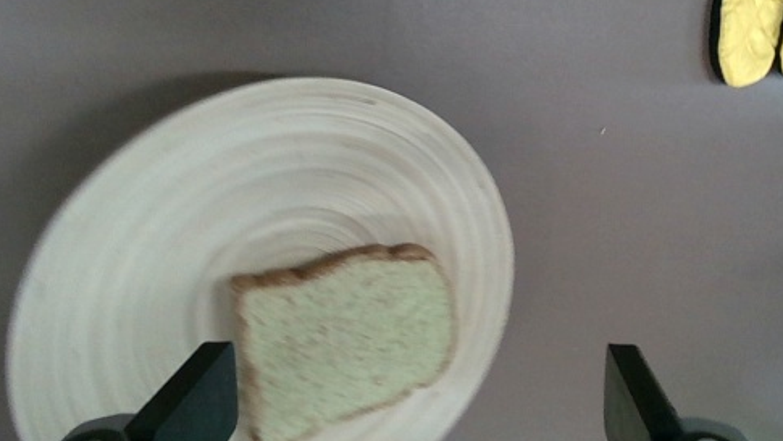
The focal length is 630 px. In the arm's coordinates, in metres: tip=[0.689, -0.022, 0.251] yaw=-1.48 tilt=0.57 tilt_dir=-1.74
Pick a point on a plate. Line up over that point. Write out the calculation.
Plate: pixel (273, 173)
Spot straight below the gripper: (232, 183)
Offset right in the picture: about 0.024 m
Offset up in the picture: about 0.001 m
Picture right, in the arm's axes = (cos(yaw), sin(yaw)) = (cos(-1.48), sin(-1.48)) = (0.091, -0.996)
Picture up, in the arm's axes = (-sin(yaw), cos(yaw)) = (0.996, 0.091)
Move = offset right * picture right + offset up * picture up = 0.024 * (0.091, -0.996) + 0.001 * (0.996, 0.091) = (0.003, -0.024) m
Target = tip + move = (0.689, -0.022) + (0.003, -0.024) = (0.692, -0.046) m
Length of the move = sqrt(0.003^2 + (-0.024)^2) = 0.024 m
Lined up before moving (within 0.02 m)? 0.024 >= 0.02, so no
